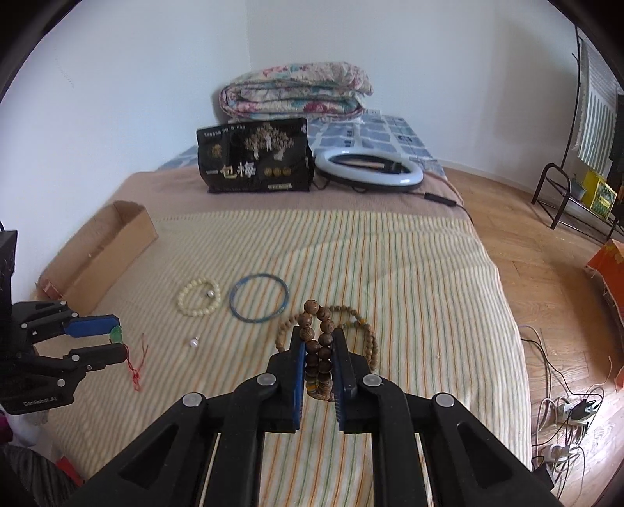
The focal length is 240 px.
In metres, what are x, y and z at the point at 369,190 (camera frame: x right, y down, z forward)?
(0.109, -0.158, 0.445)

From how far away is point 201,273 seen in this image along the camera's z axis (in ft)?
1.007

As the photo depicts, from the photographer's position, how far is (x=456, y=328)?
0.236m

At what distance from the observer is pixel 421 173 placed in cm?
46.7

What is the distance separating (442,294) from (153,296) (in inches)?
15.09

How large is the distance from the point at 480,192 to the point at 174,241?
161.6cm

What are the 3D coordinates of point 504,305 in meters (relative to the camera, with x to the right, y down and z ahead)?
(0.269, 0.049, 0.258)

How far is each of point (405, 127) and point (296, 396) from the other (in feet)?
4.285

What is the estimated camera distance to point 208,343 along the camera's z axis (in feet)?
0.772

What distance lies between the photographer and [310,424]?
7.04 inches

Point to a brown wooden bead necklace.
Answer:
(318,335)

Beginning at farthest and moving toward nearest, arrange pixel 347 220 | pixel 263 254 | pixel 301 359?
pixel 347 220, pixel 263 254, pixel 301 359

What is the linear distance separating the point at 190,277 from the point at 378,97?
61.74 inches

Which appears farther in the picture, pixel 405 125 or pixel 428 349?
pixel 405 125

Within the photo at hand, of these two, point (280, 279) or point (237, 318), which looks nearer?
point (237, 318)

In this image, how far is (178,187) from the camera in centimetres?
52.4

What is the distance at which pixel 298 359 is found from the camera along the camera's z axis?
0.089 m

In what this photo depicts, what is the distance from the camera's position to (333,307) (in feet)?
0.862

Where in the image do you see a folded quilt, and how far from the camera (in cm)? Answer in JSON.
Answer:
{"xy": [295, 92], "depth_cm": 90.9}

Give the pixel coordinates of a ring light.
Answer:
[369, 170]
